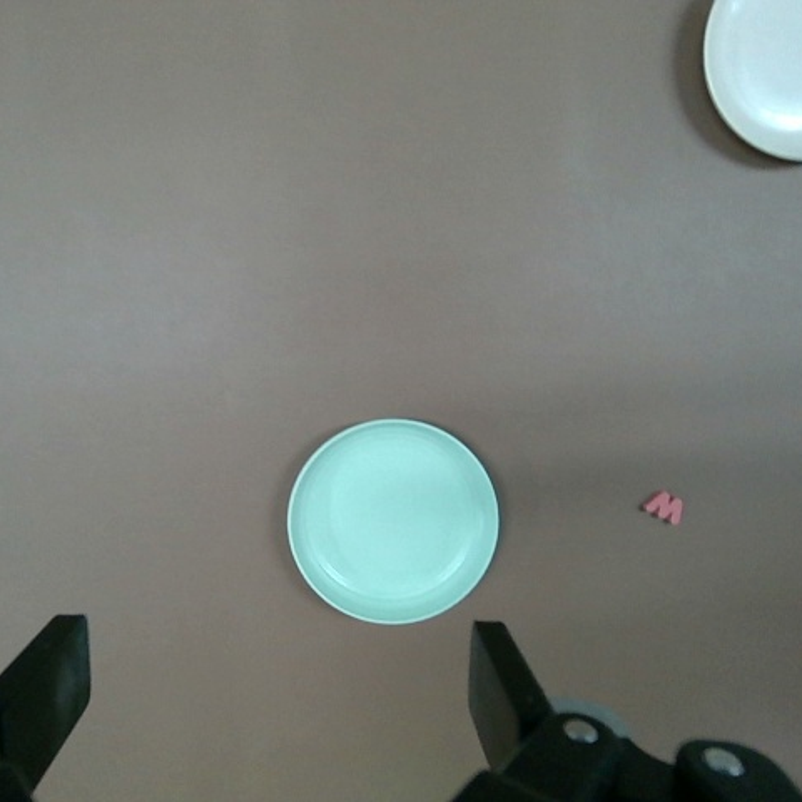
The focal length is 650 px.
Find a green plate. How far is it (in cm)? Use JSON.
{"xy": [393, 508], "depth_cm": 63.3}
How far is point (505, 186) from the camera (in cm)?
60.6
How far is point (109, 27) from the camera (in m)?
0.598
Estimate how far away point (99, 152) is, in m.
0.609
